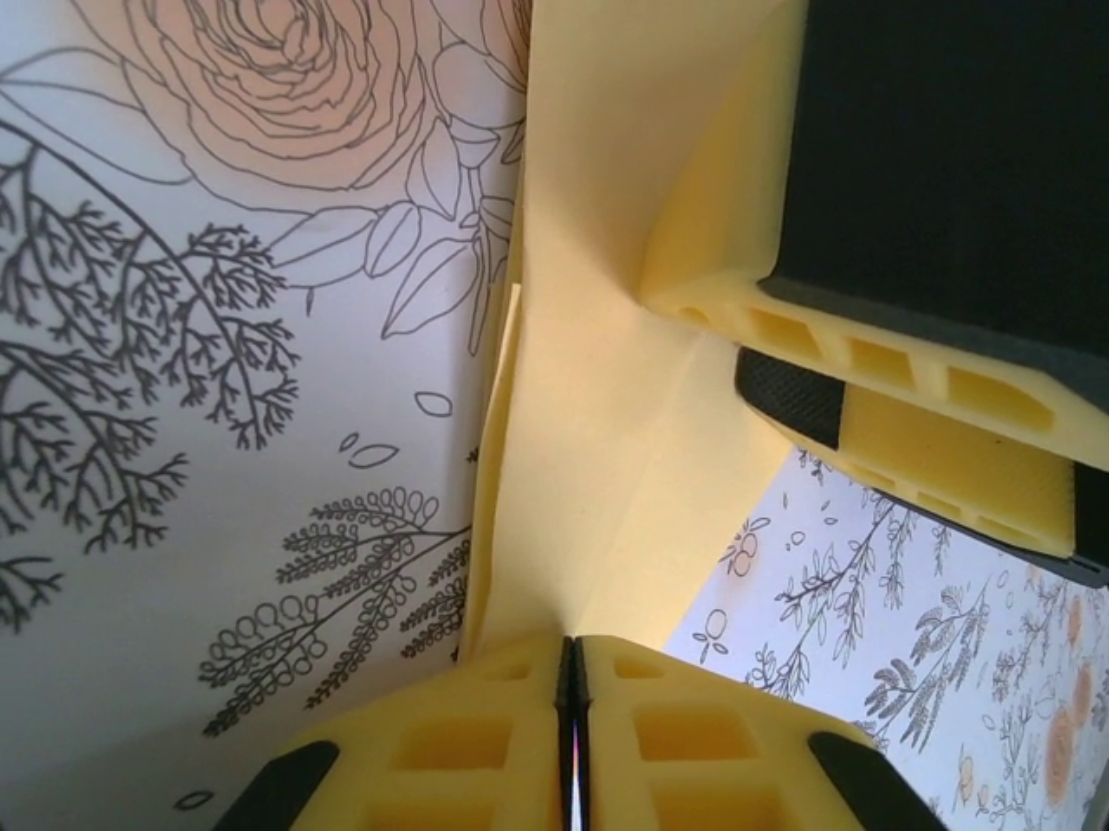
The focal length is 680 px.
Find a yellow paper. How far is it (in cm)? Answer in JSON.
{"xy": [636, 459], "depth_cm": 10.7}
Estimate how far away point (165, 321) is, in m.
0.066
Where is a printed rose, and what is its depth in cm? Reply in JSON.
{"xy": [295, 103], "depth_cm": 7.4}
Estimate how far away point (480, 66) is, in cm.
9.0
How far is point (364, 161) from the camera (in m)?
0.080
